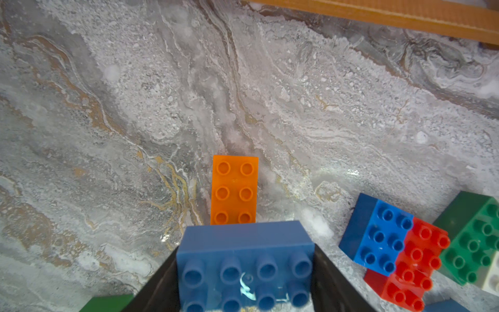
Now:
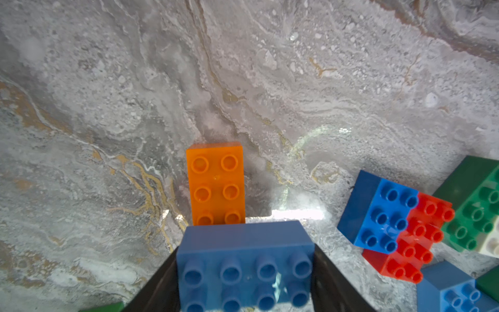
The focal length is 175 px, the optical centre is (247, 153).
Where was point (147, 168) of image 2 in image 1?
[177, 169]
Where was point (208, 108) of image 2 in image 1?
[232, 126]
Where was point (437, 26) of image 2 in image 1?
[421, 79]
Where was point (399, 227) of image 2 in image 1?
[396, 248]
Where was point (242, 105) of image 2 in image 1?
[260, 127]
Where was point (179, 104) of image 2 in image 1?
[210, 121]
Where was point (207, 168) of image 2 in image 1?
[228, 171]
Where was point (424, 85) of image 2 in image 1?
[414, 124]
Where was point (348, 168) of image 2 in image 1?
[349, 189]
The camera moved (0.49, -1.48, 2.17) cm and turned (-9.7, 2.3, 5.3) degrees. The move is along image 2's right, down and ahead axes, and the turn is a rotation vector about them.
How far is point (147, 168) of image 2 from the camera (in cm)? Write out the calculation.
Match in image 1: (177, 169)
Lens distortion: small
With the camera's turn undone = (177, 169) rotated by (9.7, -2.3, -5.3) degrees = (169, 146)
Disparity in x = 169 − 147 = 22 px
Pixels from centre = 169 − 247 = -78 px
Depth = (focal length × move right − pixels from centre × move ahead) ÷ disparity = (175 × 0.49 − (-78) × 2.17) ÷ 22 = (85.75 − (-169.26)) ÷ 22 = 255.01 ÷ 22 = 11.6 cm
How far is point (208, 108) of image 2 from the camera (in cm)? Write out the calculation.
Match in image 1: (232, 126)
Lens distortion: small
With the camera's turn undone = (232, 126) rotated by (9.7, -2.3, -5.3) degrees = (220, 96)
Disparity in x = 220 − 208 = 12 px
Pixels from centre = 220 − 247 = -27 px
Depth = (focal length × move right − pixels from centre × move ahead) ÷ disparity = (175 × 0.49 − (-27) × 2.17) ÷ 12 = (85.75 − (-58.59)) ÷ 12 = 144.34 ÷ 12 = 12.0 cm
